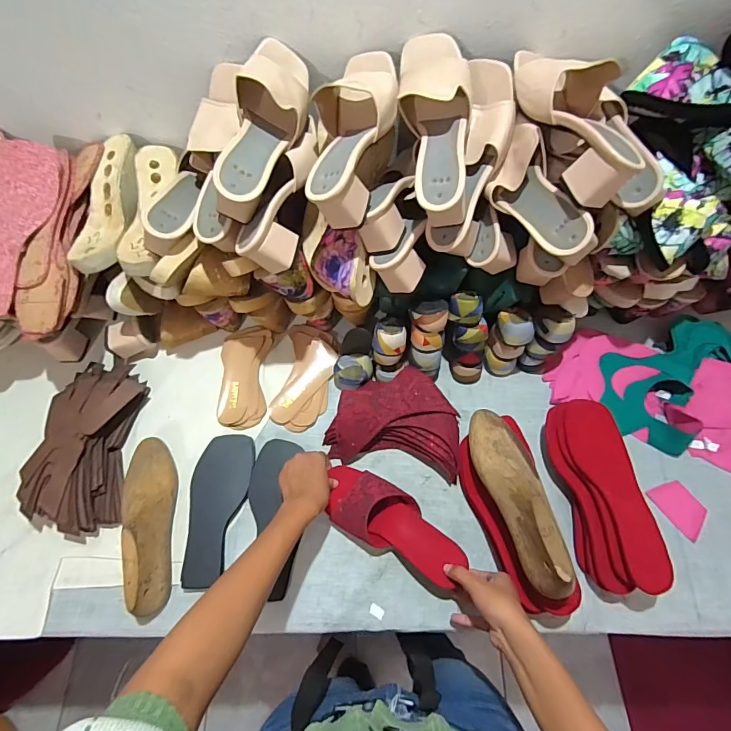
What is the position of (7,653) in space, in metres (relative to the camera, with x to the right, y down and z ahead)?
(-0.956, 0.769, 1.122)

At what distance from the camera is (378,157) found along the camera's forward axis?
0.574 meters

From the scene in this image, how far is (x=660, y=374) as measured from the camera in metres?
0.654

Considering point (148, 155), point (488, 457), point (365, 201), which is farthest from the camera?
point (148, 155)

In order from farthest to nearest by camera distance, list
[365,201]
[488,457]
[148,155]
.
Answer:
[148,155]
[488,457]
[365,201]

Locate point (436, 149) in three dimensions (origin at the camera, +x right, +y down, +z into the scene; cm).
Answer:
(8.4, -25.6, 49.7)

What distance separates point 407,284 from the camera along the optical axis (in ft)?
1.841

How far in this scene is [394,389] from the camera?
25.44 inches

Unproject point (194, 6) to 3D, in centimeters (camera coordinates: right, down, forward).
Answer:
(-20.2, -42.4, 49.6)

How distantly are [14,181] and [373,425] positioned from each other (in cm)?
61.8

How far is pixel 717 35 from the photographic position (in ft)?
1.731

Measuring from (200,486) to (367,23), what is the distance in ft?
2.151

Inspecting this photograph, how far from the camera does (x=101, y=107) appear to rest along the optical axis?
2.067 ft

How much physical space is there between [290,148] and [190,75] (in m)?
0.198

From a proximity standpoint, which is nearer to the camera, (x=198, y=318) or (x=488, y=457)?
(x=488, y=457)

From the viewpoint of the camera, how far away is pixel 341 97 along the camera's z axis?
547 millimetres

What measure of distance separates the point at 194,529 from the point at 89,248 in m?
0.426

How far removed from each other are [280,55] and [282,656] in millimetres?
1401

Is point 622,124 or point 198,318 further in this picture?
point 198,318

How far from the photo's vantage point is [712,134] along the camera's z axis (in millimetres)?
541

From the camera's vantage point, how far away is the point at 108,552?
0.606 metres

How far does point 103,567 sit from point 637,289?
0.878 metres

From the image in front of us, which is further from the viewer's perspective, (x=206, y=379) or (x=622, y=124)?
(x=206, y=379)
